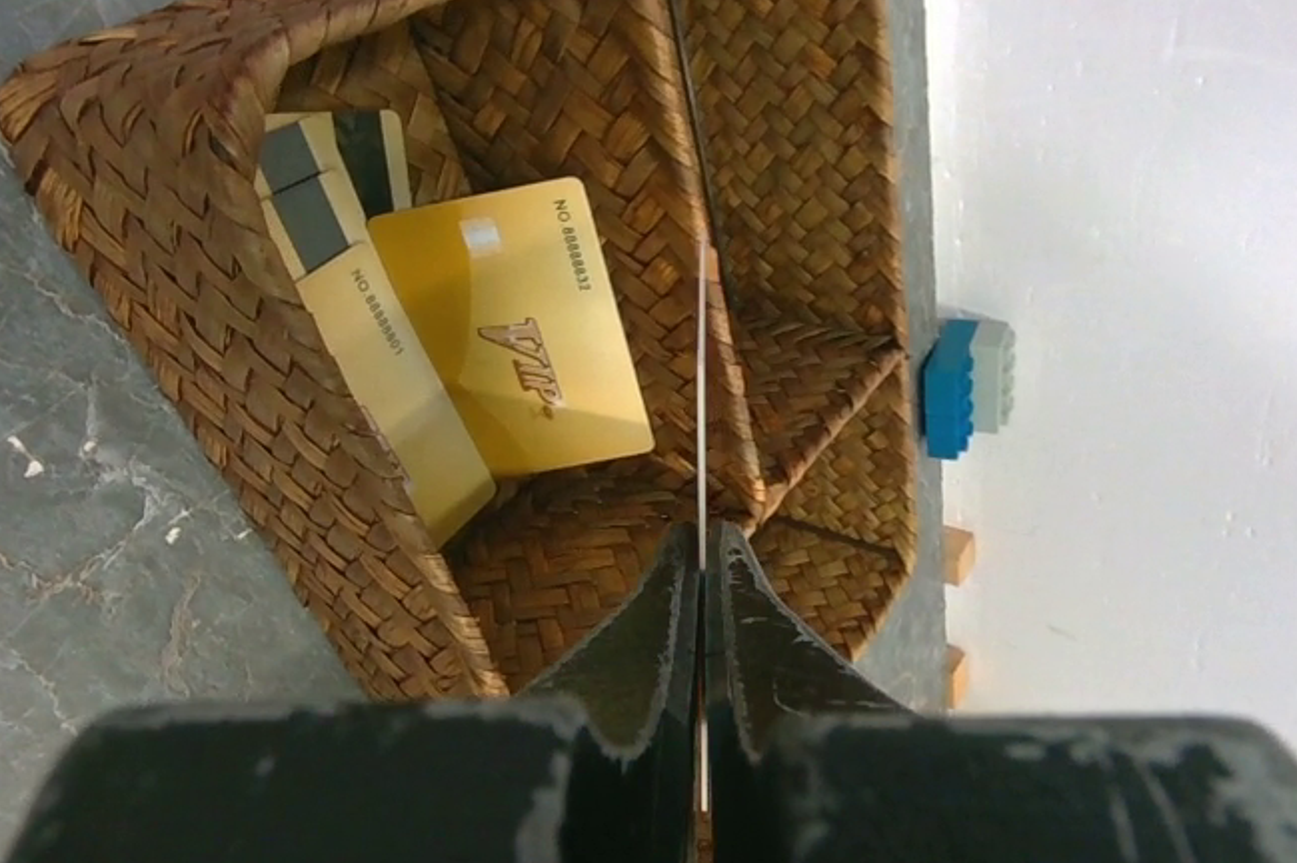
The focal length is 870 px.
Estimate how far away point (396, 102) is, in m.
0.210
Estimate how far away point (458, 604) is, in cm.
16.1
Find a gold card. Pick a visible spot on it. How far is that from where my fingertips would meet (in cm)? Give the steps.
Where the fingertips would meet: at (704, 548), depth ≈ 14.9 cm
Gold card: at (492, 256), depth ≈ 21.4 cm
Forward = object depth − fingertip depth = 21.4 − 14.9 = 6.5 cm
Right of the fingertips ≈ -5.3 cm
Down from the fingertips ≈ -6.4 cm
Straight-line distance = √(forward² + right² + down²) = √(6.5² + (-5.3)² + (-6.4)²) = 10.5 cm
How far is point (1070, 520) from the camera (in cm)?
59.3
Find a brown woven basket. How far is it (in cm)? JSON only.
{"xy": [516, 52], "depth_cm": 19.6}
